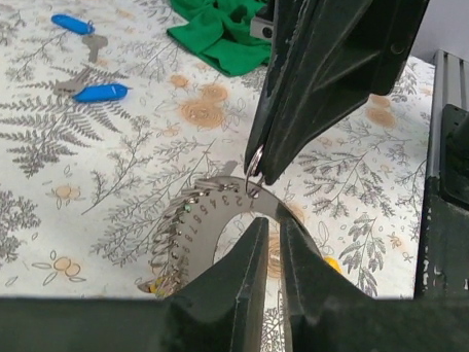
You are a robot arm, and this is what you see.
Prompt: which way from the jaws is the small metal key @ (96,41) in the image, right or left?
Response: Left

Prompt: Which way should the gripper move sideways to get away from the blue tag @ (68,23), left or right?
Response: Right

